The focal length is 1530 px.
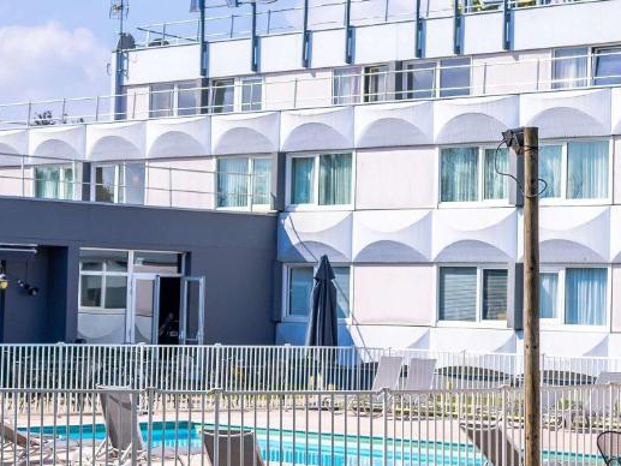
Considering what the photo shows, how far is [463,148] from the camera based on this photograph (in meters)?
33.8

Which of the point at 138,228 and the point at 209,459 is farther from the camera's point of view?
the point at 138,228

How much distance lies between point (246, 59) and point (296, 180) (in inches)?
266

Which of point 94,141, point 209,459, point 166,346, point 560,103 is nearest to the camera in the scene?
point 209,459

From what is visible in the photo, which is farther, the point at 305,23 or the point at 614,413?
the point at 305,23

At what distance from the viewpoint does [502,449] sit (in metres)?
14.6

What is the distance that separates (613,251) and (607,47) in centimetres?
654

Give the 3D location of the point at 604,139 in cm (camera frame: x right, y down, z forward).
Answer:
(610, -193, 3156)

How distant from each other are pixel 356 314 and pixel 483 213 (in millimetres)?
4296

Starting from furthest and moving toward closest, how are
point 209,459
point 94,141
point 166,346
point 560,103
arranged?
point 94,141
point 560,103
point 166,346
point 209,459

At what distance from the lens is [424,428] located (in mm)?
14586

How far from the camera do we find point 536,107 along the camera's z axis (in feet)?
107

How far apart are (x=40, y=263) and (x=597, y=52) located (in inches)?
543

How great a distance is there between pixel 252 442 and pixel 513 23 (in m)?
25.4

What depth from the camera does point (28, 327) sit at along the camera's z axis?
33.3 metres

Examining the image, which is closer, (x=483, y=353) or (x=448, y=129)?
(x=483, y=353)

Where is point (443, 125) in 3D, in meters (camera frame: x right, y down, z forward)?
(2.97, -2.40, 34.01)

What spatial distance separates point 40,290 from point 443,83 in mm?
11726

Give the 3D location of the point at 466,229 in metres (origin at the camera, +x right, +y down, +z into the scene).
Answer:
(3.43, -0.07, 33.47)

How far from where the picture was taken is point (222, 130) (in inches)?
1508

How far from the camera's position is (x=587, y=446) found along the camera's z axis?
15.6 metres

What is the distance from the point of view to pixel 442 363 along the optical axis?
32.0 metres

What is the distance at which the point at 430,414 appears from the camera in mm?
14529
